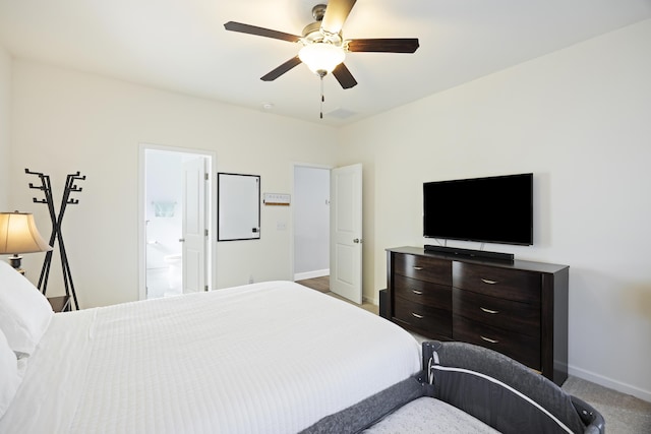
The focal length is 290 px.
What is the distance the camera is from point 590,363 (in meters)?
2.41

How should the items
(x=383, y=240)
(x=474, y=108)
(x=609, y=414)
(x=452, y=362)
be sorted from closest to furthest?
(x=452, y=362)
(x=609, y=414)
(x=474, y=108)
(x=383, y=240)

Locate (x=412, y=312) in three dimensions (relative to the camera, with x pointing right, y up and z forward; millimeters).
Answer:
(957, -1052, 3232)

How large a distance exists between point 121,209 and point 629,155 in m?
4.69

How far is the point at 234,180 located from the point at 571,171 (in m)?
3.65

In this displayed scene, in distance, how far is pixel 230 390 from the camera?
1062mm

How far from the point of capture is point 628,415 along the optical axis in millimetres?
1993

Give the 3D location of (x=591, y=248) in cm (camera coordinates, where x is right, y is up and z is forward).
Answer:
(217, -26, 240)

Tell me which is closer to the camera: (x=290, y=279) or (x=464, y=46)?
(x=464, y=46)

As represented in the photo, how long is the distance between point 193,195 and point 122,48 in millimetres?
1924

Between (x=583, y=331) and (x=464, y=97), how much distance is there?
8.18ft

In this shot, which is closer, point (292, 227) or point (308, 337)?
point (308, 337)

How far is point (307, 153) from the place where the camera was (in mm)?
4660

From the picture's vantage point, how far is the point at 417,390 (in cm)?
145

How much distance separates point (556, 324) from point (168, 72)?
417 cm

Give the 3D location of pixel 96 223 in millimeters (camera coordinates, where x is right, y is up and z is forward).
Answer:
(-2431, -65, 3113)

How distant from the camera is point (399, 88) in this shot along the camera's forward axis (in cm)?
338

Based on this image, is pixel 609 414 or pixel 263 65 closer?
pixel 609 414

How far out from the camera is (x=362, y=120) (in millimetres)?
4551

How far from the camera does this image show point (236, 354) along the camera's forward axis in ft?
4.33

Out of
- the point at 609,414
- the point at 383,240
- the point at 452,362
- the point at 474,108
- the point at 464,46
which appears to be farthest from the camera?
the point at 383,240

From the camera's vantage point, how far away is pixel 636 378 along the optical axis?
2.20 m

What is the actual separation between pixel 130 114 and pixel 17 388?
306 cm
